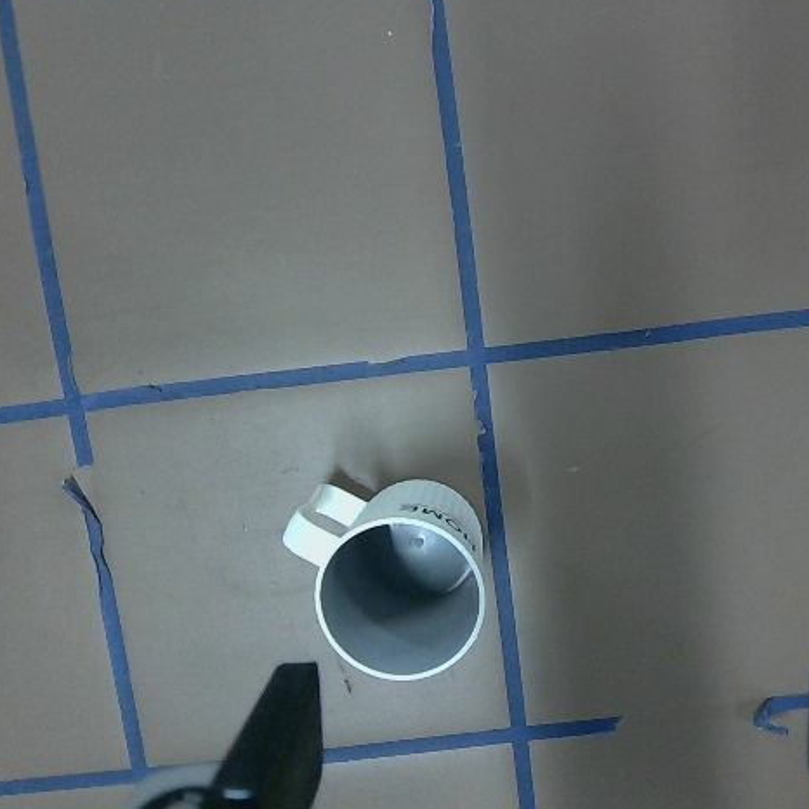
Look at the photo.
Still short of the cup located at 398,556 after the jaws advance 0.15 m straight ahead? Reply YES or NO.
YES
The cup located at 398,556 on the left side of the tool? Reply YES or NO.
YES
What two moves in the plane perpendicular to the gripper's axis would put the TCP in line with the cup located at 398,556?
left by 0.073 m, down by 0.074 m
